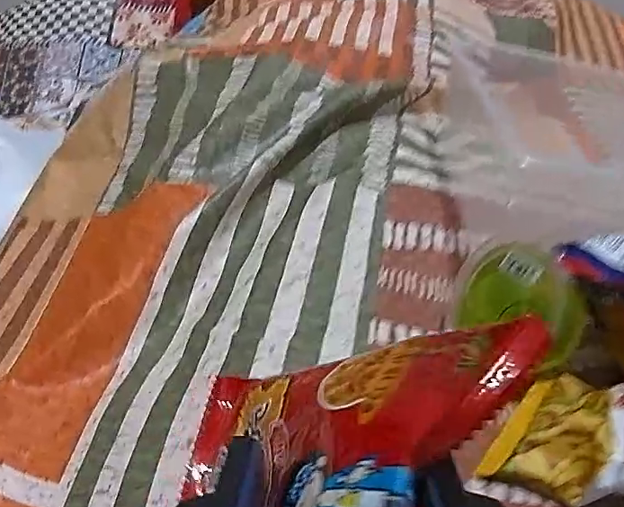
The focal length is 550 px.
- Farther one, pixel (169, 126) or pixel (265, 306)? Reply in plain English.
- Given pixel (169, 126) and pixel (265, 306), the farther one from the lens is pixel (169, 126).
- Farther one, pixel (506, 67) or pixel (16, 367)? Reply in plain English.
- Given pixel (506, 67) and pixel (16, 367), the farther one from the lens is pixel (506, 67).
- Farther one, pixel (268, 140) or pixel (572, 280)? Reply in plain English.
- Given pixel (268, 140) and pixel (572, 280), the farther one from the lens is pixel (268, 140).
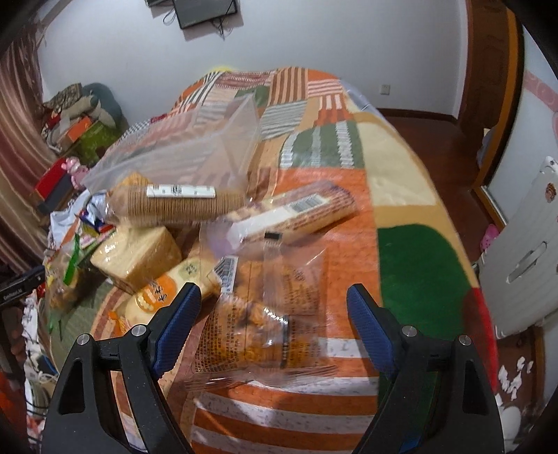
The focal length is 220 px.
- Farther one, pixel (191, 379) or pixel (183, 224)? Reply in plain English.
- Given pixel (191, 379) and pixel (183, 224), the farther one from the lens is pixel (183, 224).
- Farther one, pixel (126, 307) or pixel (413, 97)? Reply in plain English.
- Given pixel (126, 307) and pixel (413, 97), the farther one from the lens is pixel (413, 97).
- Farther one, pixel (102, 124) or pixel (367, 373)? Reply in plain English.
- Given pixel (102, 124) and pixel (367, 373), the farther one from the lens is pixel (102, 124).
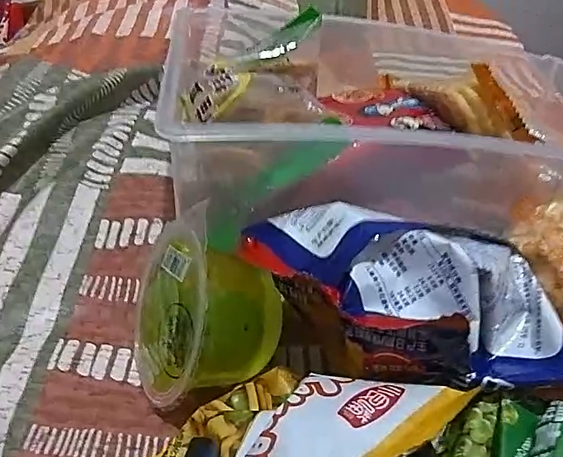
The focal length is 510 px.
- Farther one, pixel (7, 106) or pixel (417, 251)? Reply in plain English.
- Given pixel (7, 106) and pixel (417, 251), the farther one from the lens is pixel (7, 106).
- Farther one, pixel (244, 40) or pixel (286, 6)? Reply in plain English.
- Given pixel (244, 40) and pixel (286, 6), the farther one from the lens is pixel (286, 6).
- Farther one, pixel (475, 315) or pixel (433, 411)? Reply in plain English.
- Given pixel (475, 315) and pixel (433, 411), the farther one from the lens is pixel (475, 315).
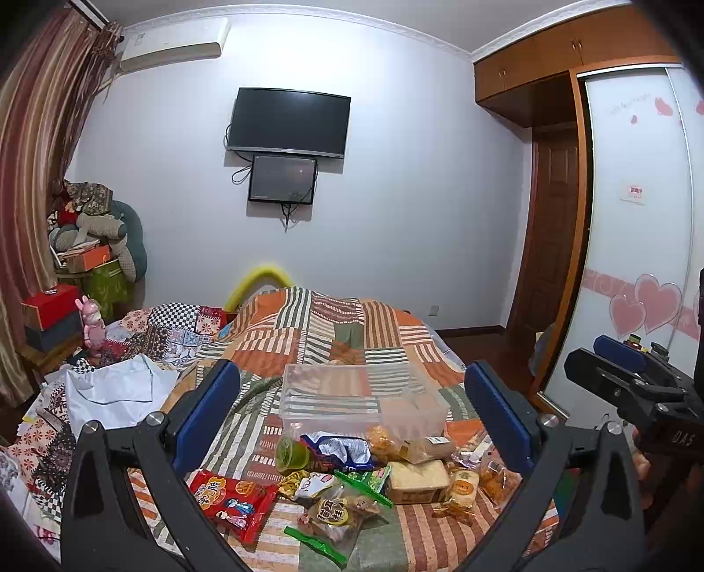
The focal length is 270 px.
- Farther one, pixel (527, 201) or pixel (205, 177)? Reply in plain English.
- Given pixel (527, 201) and pixel (205, 177), the farther one from the lens is pixel (527, 201).
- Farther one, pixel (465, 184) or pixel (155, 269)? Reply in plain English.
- Given pixel (465, 184) and pixel (155, 269), the farther one from the lens is pixel (465, 184).
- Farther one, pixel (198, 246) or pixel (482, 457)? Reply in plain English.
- Given pixel (198, 246) and pixel (482, 457), the farther one from the lens is pixel (198, 246).
